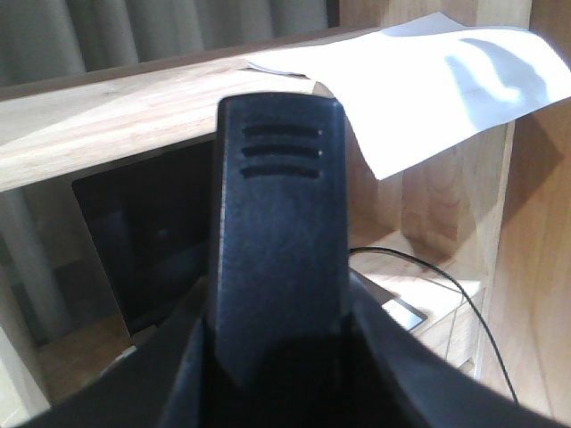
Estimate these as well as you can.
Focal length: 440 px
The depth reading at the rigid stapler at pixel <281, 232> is 9.7 centimeters.
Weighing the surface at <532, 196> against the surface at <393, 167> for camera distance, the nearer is the surface at <393, 167>.
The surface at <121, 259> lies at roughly 55.5 centimeters from the camera.
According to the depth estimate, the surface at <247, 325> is 9.3 centimeters from the camera.
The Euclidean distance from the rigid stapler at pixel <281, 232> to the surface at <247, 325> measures 2.1 centimeters.
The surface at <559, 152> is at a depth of 51.2 centimeters.
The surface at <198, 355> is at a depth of 9.2 centimeters.
